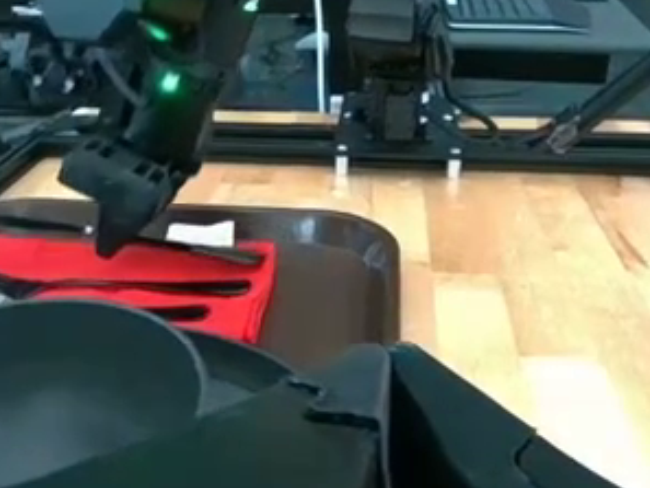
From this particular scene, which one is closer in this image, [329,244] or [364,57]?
[329,244]

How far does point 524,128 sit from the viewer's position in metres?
0.728

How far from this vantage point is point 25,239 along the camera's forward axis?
519 mm

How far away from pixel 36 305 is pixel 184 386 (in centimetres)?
8.5

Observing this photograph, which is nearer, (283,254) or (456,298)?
(456,298)

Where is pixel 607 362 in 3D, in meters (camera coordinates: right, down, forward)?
(0.166, 0.070, 0.422)

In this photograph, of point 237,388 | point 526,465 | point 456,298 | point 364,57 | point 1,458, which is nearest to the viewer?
point 526,465

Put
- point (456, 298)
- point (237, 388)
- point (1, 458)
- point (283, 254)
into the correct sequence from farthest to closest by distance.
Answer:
point (283, 254)
point (456, 298)
point (237, 388)
point (1, 458)

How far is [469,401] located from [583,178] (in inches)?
25.55

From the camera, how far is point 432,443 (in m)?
0.077

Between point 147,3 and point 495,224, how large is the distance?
34.4cm

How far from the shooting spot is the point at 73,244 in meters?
0.516

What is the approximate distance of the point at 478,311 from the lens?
470 mm

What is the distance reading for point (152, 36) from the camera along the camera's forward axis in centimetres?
38.1

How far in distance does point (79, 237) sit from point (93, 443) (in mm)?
273

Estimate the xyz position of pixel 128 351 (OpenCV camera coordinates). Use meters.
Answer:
(-0.086, 0.047, 0.306)

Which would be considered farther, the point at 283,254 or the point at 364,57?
the point at 364,57

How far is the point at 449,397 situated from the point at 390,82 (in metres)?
0.627

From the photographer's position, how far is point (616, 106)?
667 mm

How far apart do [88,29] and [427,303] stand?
0.271m

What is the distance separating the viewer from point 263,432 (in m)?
0.068

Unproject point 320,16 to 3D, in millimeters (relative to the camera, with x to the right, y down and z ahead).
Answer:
(-7, -300, 941)

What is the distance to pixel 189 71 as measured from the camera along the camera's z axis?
408mm
